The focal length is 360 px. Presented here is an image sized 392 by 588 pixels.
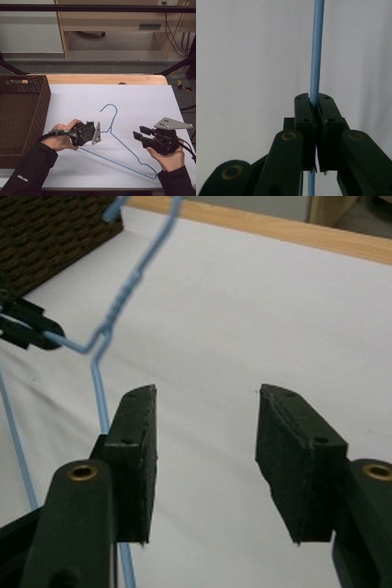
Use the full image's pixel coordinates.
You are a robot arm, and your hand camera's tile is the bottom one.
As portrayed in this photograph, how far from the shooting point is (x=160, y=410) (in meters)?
0.292

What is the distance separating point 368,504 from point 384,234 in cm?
171.6

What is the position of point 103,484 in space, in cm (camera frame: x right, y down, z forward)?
(-1.7, 1.7, 6.5)

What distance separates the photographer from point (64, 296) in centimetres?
41.6

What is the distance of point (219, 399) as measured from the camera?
0.294m

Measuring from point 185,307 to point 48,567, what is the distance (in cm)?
35.1

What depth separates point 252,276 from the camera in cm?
40.3

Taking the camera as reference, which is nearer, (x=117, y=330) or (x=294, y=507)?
(x=294, y=507)

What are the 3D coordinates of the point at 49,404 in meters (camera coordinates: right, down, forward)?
(-0.130, 0.011, 0.308)

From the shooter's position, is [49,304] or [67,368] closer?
[67,368]

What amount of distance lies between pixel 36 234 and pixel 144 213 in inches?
7.90

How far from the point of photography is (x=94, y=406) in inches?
11.90

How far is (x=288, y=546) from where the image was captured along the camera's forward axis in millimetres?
216

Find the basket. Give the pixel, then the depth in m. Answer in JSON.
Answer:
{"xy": [20, 237], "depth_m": 0.390}

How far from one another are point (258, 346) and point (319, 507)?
26.3cm

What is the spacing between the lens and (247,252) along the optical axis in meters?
0.438

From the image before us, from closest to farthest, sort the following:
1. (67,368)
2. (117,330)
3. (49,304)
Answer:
(67,368) → (117,330) → (49,304)

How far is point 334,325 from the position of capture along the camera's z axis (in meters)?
0.339
